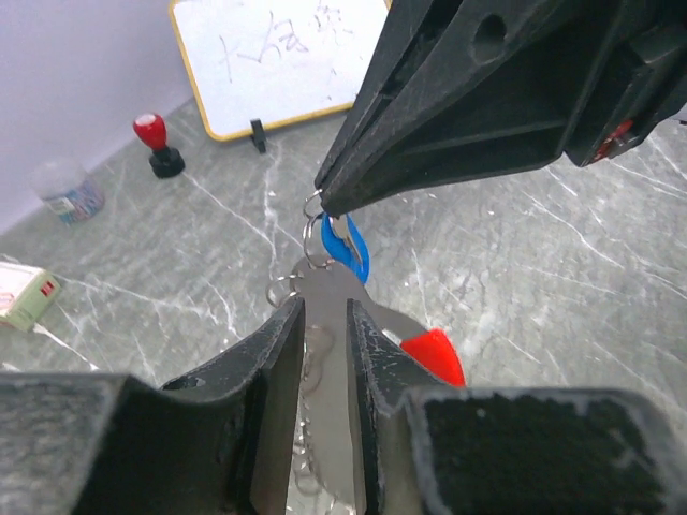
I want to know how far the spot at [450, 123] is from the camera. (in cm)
about 12 cm

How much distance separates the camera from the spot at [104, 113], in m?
about 0.59 m

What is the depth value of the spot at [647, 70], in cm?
about 9 cm

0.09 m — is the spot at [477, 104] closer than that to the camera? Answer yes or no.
no

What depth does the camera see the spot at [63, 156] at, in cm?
about 56 cm

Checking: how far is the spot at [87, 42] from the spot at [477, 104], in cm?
about 60 cm

